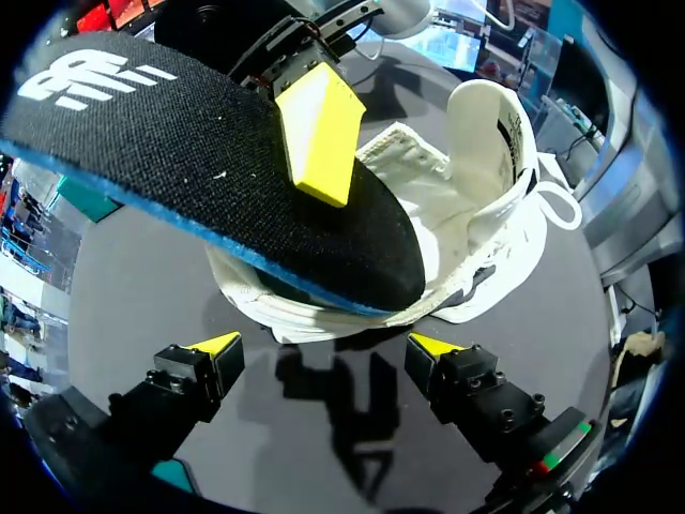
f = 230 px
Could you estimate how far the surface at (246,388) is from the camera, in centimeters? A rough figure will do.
16 centimeters
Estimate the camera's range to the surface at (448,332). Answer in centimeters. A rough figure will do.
17 centimeters
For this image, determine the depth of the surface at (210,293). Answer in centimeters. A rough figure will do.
20 centimeters
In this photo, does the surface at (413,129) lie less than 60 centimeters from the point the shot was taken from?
yep
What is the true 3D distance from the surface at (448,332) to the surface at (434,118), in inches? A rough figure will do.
13 inches
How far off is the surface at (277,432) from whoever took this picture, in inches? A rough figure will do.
6 inches
